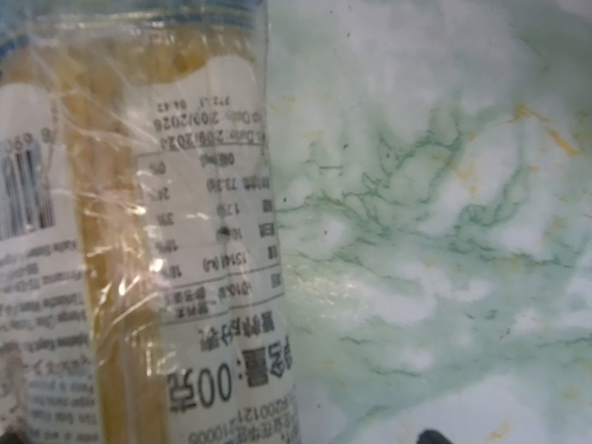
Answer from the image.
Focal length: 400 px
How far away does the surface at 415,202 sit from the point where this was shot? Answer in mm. 141 millimetres.
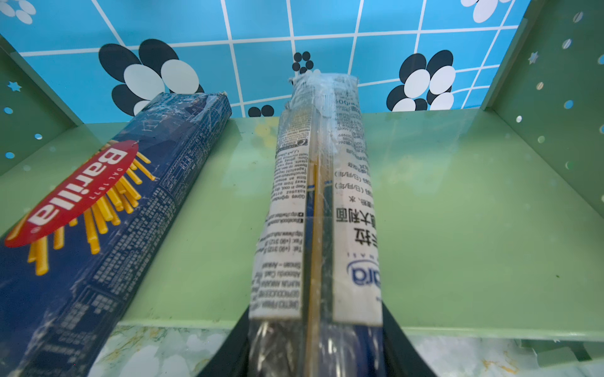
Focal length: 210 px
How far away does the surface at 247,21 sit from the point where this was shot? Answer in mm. 321 millimetres.
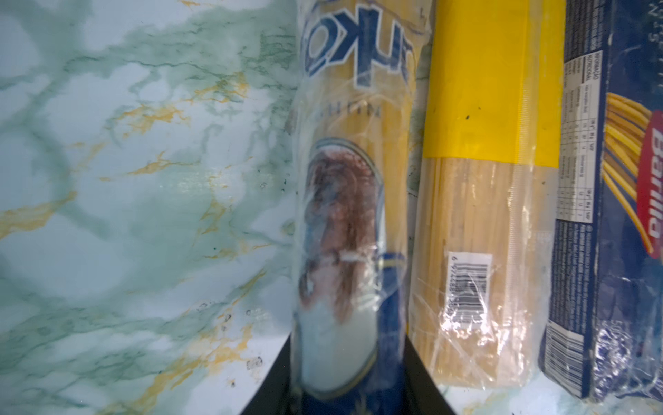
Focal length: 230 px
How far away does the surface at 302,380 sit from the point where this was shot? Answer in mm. 57 millimetres.
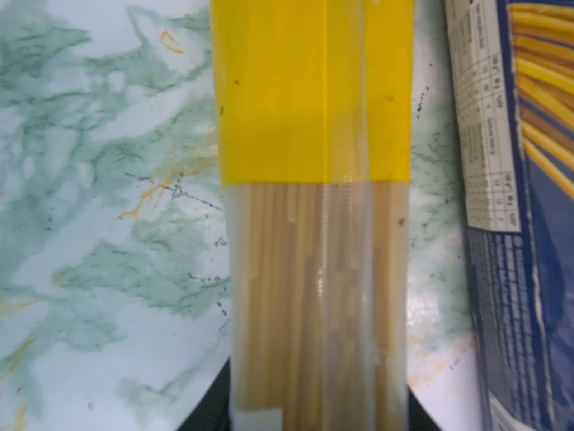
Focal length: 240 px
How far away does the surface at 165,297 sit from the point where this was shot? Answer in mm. 115 millimetres.
